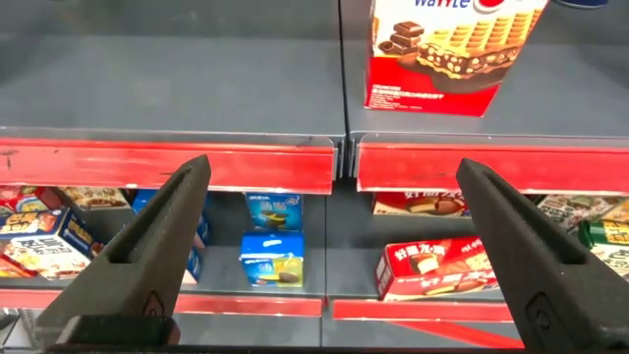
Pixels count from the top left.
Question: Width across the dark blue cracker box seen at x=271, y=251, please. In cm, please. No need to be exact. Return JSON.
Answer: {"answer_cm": 9}

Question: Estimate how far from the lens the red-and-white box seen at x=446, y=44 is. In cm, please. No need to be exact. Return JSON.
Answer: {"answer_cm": 21}

